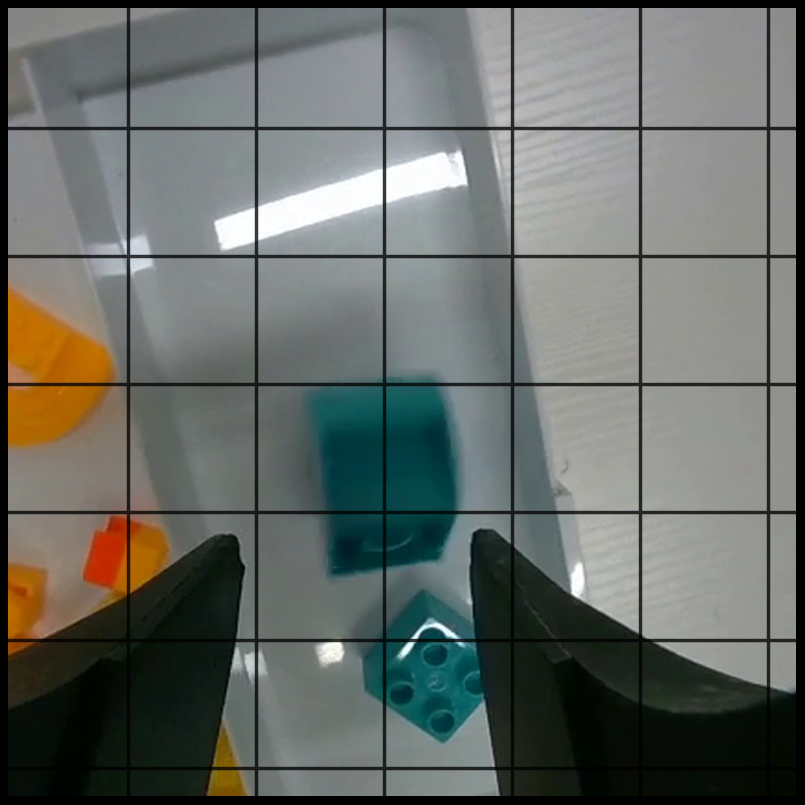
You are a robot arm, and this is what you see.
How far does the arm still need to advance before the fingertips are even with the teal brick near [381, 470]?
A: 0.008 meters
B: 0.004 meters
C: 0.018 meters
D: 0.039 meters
D
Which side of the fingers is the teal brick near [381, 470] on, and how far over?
right by 0.006 meters
